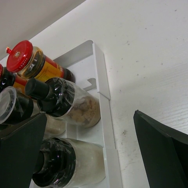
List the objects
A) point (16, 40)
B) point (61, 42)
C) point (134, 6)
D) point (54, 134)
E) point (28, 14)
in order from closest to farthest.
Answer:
point (54, 134)
point (134, 6)
point (61, 42)
point (28, 14)
point (16, 40)

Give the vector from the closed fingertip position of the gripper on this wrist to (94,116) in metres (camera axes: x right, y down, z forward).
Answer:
(0.006, 0.021, 0.129)

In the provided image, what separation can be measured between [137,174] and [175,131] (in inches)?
6.56

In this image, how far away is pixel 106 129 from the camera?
25.1cm

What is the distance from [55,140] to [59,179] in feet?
0.142

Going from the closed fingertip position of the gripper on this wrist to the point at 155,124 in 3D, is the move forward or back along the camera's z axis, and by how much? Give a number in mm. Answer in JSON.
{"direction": "back", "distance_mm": 44}

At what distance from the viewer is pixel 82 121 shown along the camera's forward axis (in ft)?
0.867

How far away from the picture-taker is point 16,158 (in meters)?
0.092

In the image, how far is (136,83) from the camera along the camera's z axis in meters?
0.284

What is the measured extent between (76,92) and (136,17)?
0.761 feet

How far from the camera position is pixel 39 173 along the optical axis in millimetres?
167

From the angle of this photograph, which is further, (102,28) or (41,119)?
(102,28)

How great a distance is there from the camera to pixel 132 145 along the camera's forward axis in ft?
0.812

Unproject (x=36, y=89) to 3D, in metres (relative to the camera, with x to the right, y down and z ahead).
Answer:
(-0.074, -0.006, 0.198)

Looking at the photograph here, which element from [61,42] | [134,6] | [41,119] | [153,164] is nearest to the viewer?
[153,164]

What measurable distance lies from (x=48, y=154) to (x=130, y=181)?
0.445 feet

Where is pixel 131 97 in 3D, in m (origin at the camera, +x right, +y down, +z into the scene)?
(0.068, 0.007, 0.278)

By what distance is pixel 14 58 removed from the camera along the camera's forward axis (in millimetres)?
278

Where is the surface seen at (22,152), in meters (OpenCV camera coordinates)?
(-0.047, 0.038, 0.099)

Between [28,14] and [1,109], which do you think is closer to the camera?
[1,109]

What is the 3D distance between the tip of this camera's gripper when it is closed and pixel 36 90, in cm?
8.9

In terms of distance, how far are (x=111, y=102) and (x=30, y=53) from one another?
17.0 centimetres

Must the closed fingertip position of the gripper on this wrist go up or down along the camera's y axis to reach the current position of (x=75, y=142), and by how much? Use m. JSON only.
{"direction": "down", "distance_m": 0.046}

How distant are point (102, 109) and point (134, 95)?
0.214ft

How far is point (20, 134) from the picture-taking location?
0.097 metres

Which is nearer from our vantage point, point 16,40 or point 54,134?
point 54,134

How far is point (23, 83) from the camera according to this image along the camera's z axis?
1.155 feet
